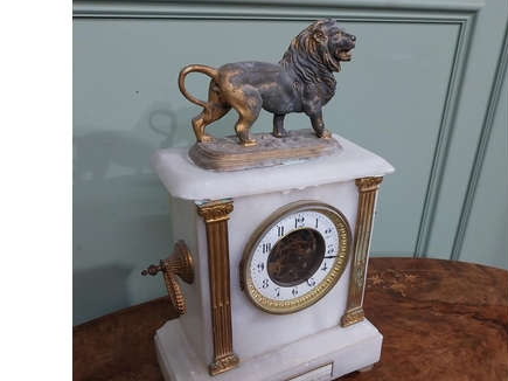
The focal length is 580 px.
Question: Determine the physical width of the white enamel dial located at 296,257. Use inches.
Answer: 4.3 inches

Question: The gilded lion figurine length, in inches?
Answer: 5.7 inches

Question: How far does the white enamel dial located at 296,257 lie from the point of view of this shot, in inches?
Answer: 20.4 inches

